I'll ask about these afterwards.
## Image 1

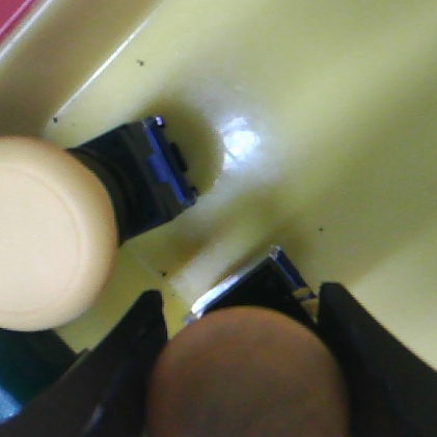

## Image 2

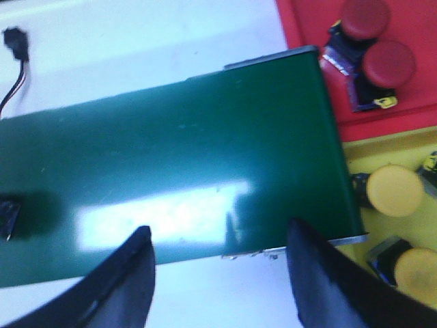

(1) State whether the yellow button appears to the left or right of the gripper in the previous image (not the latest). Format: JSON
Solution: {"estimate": "left"}
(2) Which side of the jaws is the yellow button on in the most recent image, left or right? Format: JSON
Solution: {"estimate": "right"}
